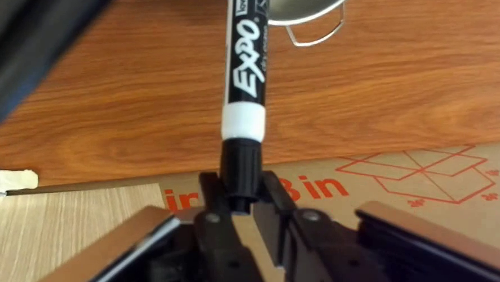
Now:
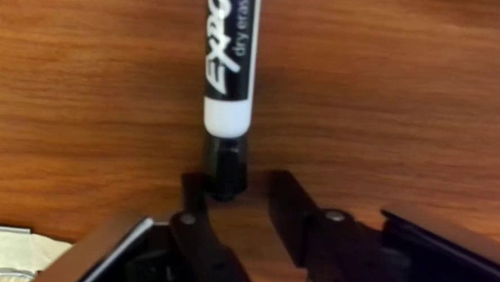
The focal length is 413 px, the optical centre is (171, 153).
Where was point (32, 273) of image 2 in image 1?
[4, 193]
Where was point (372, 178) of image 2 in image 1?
[173, 103]
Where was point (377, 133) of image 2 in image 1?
[169, 82]
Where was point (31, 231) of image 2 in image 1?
out of view
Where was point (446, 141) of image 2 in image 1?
[202, 79]
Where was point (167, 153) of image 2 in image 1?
[65, 112]
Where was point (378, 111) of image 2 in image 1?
[166, 71]
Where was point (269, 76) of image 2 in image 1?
[108, 64]
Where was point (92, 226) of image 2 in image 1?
[33, 159]
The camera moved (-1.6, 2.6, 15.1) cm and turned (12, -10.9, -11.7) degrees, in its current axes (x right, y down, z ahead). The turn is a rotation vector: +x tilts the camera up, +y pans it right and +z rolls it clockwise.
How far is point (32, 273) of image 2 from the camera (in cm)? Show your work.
In image 1: (4, 193)
Lens distortion: small
With the camera's turn undone = (4, 193) rotated by (-12, 10.9, 11.7) degrees = (72, 251)
Parallax in x = 72 - 32 = 40 px
Pixels from centre = 72 - 171 = -99 px
Depth = (focal length * move right - pixels from centre * move ahead) / parallax = (413 * (-1.6) - (-99) * 15.1) / 40 = (-660.8 - (-1494.9)) / 40 = 834.1 / 40 = 20.9 cm
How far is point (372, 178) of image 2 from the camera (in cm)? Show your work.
In image 1: (173, 103)
Lens distortion: small
With the camera's turn undone = (173, 103) rotated by (-12, 10.9, 11.7) degrees = (254, 199)
Parallax in x = 254 - 372 = -118 px
Pixels from centre = 254 - 171 = 83 px
Depth = (focal length * move right - pixels from centre * move ahead) / parallax = (413 * (-1.6) - 83 * 15.1) / (-118) = (-660.8 - 1253.3) / (-118) = -1914.1 / (-118) = 16.2 cm
